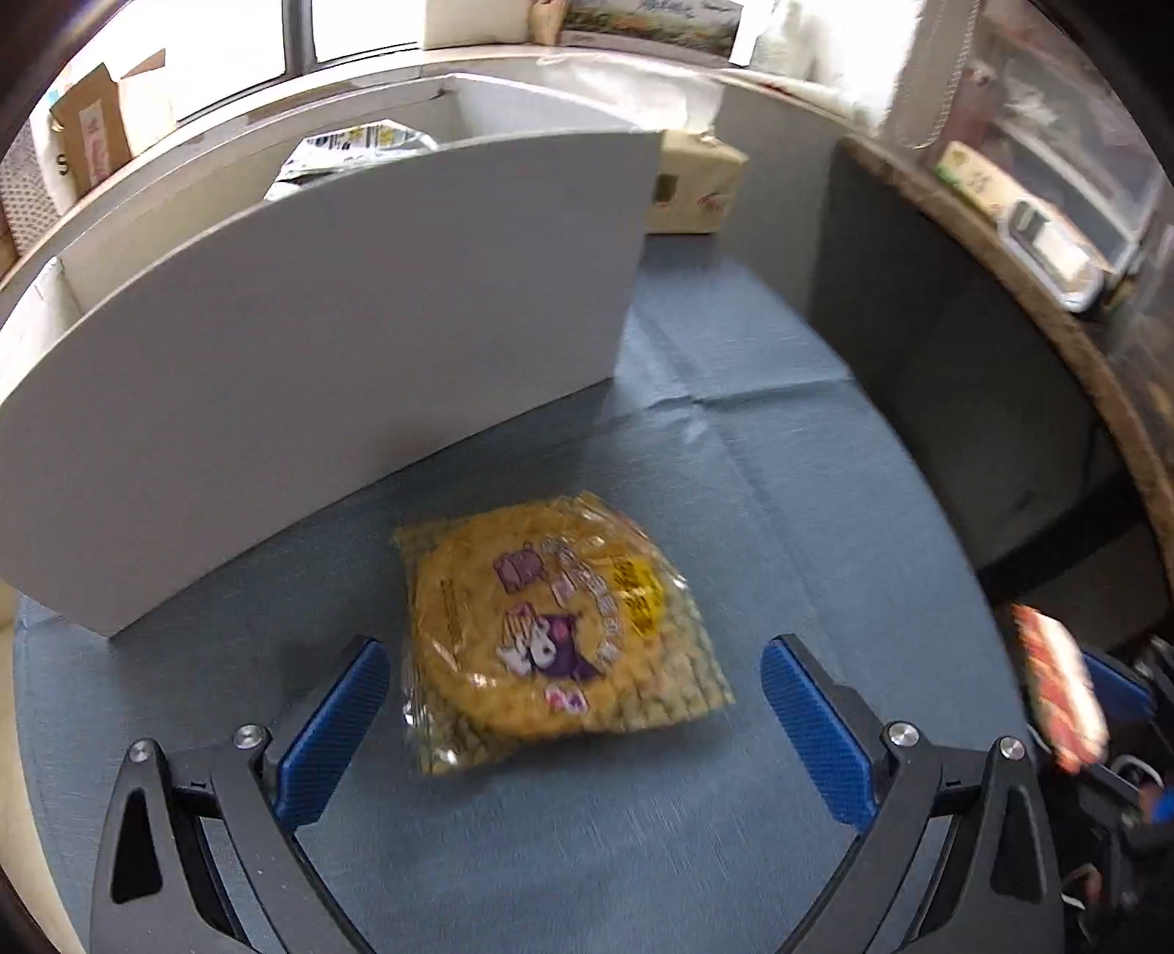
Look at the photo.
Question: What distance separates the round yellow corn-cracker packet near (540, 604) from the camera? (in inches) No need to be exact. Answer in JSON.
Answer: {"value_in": 5}

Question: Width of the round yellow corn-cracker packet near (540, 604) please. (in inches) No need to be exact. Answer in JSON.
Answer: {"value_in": 3}

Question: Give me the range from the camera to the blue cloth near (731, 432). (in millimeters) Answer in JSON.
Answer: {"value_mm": 198}

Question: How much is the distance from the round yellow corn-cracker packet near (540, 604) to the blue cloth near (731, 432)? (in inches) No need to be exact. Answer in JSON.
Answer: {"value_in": 5}

